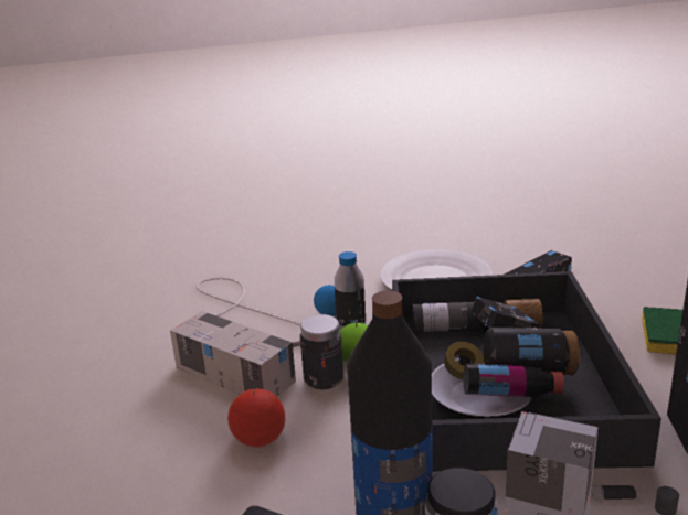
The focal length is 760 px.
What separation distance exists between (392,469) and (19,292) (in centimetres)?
101.6

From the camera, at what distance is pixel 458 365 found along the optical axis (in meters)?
1.138

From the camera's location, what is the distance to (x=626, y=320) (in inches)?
51.61

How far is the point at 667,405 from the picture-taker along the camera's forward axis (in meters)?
1.100

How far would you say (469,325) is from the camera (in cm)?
127.6

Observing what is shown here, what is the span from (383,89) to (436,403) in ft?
6.508

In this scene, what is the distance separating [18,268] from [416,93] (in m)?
1.676

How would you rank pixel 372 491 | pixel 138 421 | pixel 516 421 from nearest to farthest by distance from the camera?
pixel 372 491 → pixel 516 421 → pixel 138 421

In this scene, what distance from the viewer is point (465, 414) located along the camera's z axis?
1.094 m

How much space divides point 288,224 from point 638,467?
0.984 meters

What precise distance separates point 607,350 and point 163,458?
2.111 feet

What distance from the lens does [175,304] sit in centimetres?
143.7

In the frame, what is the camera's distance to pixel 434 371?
1.155m

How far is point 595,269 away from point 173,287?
814mm

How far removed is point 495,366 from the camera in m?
1.077

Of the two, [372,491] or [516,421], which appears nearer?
[372,491]

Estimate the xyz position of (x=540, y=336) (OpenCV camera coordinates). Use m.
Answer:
(0.276, 0.112, 1.103)

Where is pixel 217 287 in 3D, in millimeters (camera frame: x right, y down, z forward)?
(-251, 59, 1495)

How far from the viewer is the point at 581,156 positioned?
2082 mm

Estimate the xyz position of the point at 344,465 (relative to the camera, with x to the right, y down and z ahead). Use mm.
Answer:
(0, 275, 1009)

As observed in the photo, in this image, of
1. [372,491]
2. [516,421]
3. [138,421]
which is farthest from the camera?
[138,421]

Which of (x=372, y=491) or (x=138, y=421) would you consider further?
(x=138, y=421)
